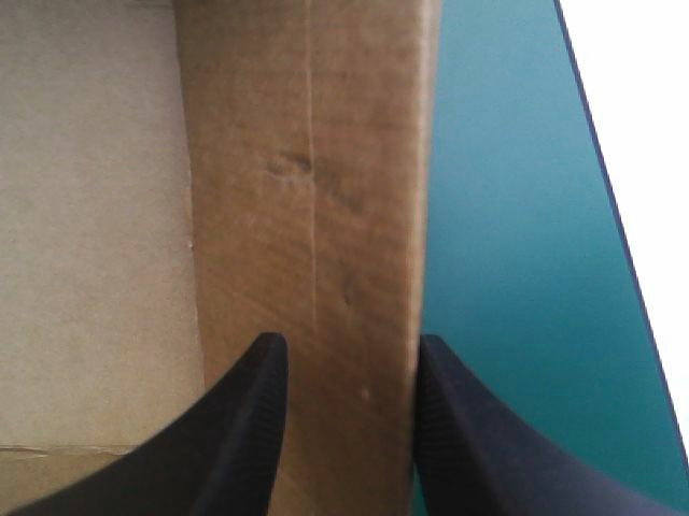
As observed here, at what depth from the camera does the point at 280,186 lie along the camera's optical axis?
0.435 ft

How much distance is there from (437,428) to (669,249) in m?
0.163

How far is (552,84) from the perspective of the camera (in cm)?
19.6

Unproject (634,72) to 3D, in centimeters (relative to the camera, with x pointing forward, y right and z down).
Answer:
(19.7, 10.7, -5.9)

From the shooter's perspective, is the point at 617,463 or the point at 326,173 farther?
the point at 617,463

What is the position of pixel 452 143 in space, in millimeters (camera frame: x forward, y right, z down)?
(199, 41, -33)

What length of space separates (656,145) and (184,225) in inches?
6.92

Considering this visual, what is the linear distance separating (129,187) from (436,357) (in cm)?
11.9

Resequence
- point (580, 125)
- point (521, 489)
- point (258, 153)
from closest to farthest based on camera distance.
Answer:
point (521, 489), point (258, 153), point (580, 125)

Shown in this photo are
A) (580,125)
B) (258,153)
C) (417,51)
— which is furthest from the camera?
(580,125)

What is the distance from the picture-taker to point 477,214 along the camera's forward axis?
20.4 cm

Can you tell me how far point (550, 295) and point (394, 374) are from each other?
0.126 metres

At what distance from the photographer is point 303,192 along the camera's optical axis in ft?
0.411

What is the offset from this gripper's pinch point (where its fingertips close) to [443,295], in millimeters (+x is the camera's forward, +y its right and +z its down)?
(88, 38, -8)

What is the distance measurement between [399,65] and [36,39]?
0.130 meters

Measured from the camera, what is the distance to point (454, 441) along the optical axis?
84mm

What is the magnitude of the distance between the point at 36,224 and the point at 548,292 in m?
0.187

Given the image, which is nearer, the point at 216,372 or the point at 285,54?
the point at 285,54

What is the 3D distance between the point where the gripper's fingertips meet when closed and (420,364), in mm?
21

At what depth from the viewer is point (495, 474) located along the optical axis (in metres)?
0.069

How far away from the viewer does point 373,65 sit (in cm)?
10.1

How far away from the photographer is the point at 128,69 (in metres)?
0.170

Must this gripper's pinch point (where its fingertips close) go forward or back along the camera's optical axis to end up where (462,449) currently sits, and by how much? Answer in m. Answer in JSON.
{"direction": "back", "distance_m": 0.043}

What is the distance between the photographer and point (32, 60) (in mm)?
167

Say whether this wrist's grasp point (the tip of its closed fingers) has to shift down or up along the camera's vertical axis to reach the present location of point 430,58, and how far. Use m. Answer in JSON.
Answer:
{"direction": "up", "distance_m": 0.063}

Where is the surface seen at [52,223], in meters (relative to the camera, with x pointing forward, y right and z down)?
(0.176, -0.095, -0.003)

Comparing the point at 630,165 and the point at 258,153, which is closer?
the point at 258,153
